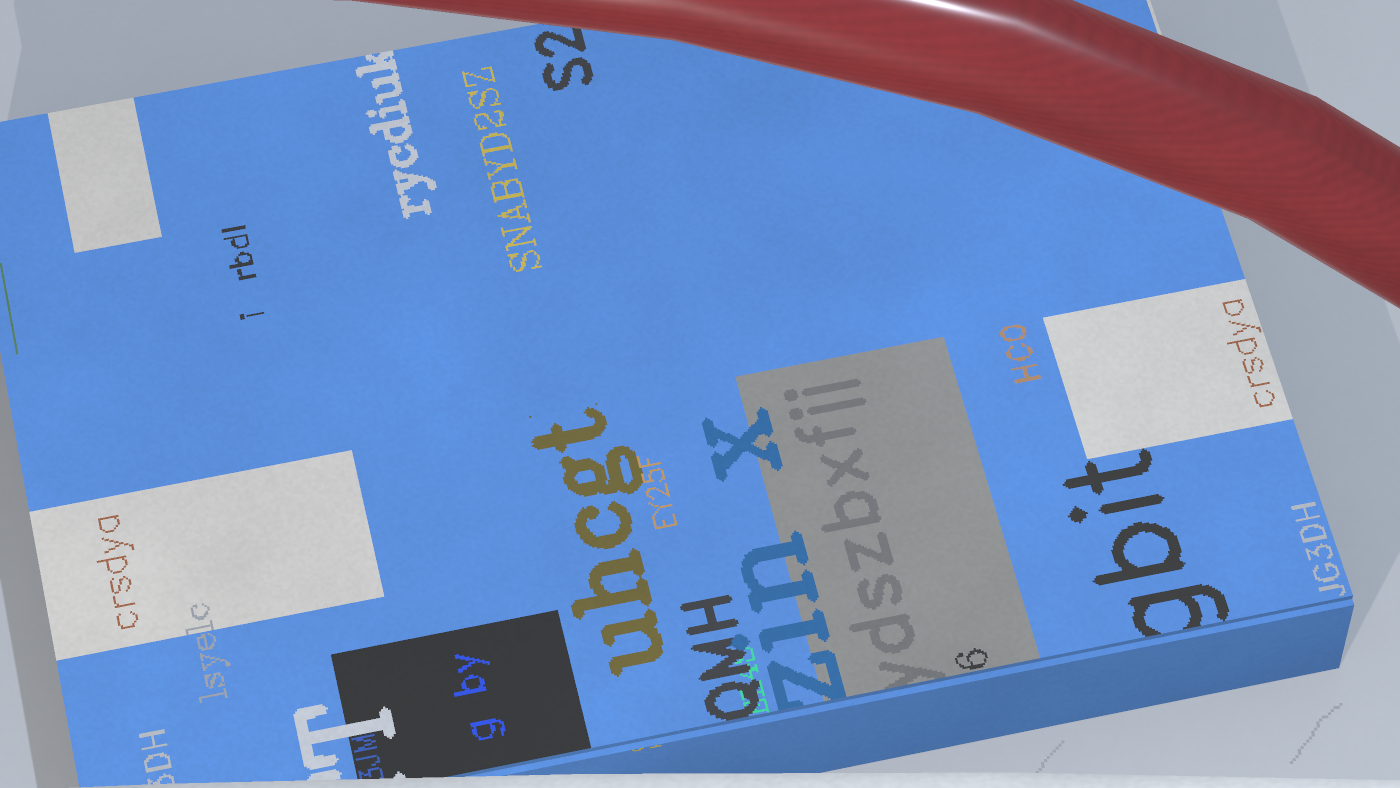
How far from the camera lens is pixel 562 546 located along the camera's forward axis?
2.269ft

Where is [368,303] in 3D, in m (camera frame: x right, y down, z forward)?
(-0.048, -0.013, 0.713)

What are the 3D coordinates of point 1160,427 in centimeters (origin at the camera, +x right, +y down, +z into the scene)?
(6.6, 0.5, 70.2)

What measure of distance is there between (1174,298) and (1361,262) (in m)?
0.317

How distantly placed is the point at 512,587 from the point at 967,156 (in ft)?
0.323

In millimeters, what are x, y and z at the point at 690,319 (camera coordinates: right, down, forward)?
(-1, -11, 711)

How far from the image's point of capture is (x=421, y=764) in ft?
2.209

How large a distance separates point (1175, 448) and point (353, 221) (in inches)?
4.90

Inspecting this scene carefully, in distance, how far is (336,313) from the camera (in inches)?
28.02

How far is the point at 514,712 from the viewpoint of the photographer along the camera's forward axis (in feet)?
2.223

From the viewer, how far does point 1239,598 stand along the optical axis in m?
0.688

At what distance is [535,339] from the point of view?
709 millimetres

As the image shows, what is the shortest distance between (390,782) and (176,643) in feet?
0.884

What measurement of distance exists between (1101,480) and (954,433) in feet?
0.072

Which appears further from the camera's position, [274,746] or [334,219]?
[334,219]

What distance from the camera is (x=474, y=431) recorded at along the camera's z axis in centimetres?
70.1

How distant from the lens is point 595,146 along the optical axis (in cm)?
72.7

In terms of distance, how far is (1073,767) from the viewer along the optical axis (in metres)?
0.696

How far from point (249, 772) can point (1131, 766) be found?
12.5cm
